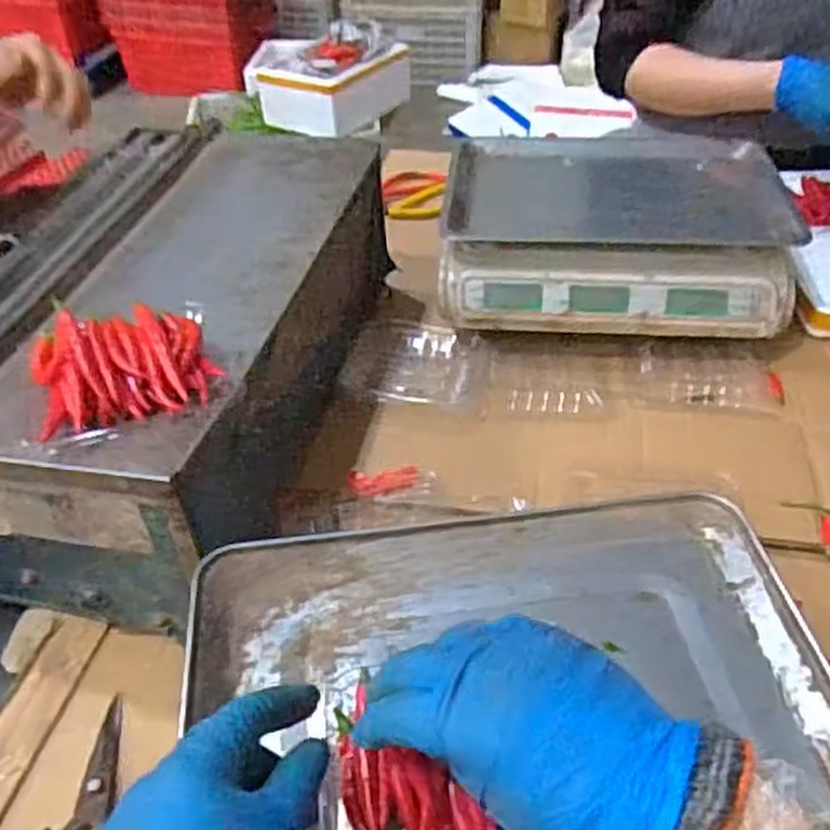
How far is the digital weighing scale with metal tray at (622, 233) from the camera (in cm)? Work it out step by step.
Endpoints: (439, 226), (810, 237)
Real size ≈ 38.7 cm
Size in pixels = sqrt((810 - 439)^2 + (237 - 226)^2) = 371 px
Focal length ≈ 830 px
Depth = focal length * real size / size in pixels = 830 * 38.7 / 371 = 86.6 cm
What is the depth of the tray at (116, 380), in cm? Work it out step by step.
Endpoints: (30, 375), (202, 337)
Real size ≈ 11.3 cm
Size in pixels = sqrt((202 - 30)^2 + (375 - 337)^2) = 176 px
Depth = focal length * real size / size in pixels = 830 * 11.3 / 176 = 53.3 cm
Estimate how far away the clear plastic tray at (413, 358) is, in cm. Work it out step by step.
Endpoints: (347, 359), (488, 370)
Real size ≈ 13.6 cm
Size in pixels = sqrt((488 - 347)^2 + (370 - 359)^2) = 141 px
Depth = focal length * real size / size in pixels = 830 * 13.6 / 141 = 80.1 cm
